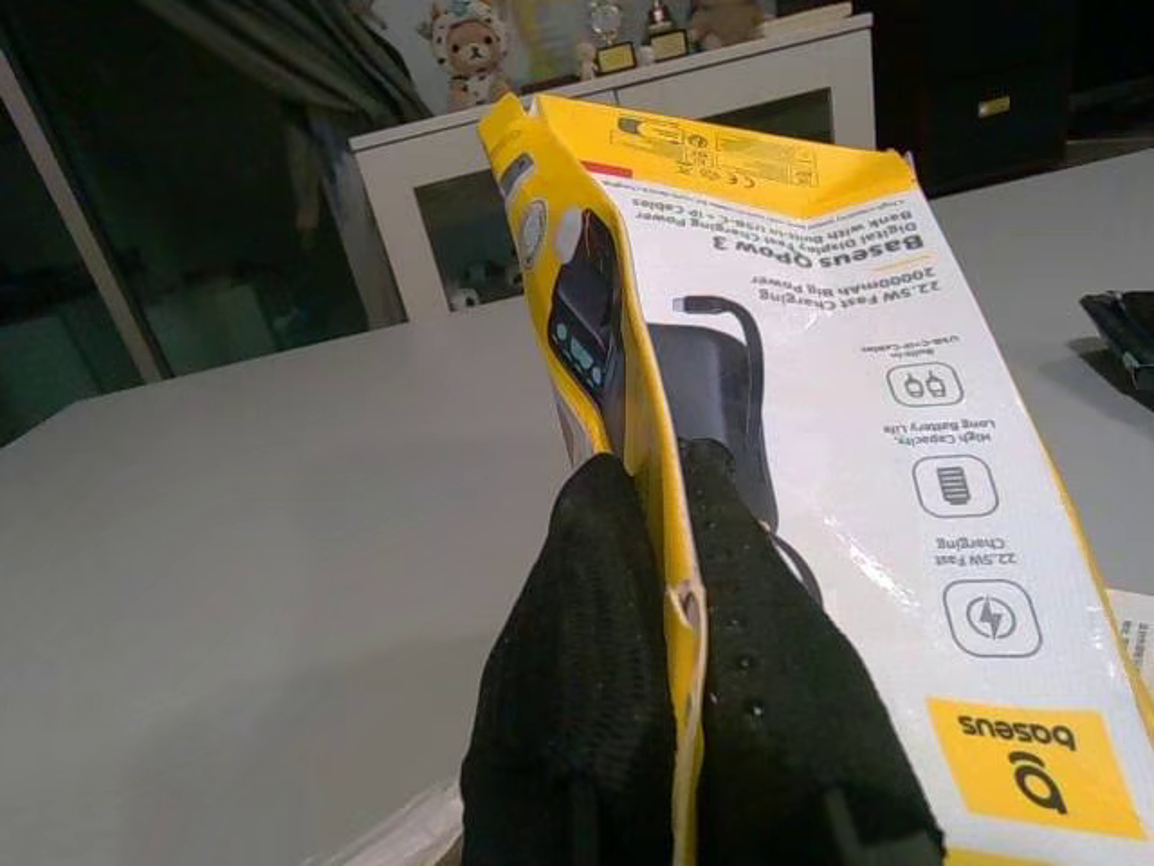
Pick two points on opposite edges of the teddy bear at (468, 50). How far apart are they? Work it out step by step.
True size ≈ 12.0 cm
Edges: (439, 62), (507, 35)
Apparent size = √((507 − 439)² + (62 − 35)²) = 73 px
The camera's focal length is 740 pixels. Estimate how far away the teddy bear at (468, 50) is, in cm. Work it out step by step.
Distance = focal length × true size ÷ apparent size = 740 × 12.0 ÷ 73 = 121.6 cm
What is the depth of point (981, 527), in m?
0.12
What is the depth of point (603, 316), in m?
0.12
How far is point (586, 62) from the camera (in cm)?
121.8
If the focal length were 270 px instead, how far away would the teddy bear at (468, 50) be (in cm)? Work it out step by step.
Distance = focal length × true size ÷ apparent size = 270 × 12.0 ÷ 73 = 44.4 cm
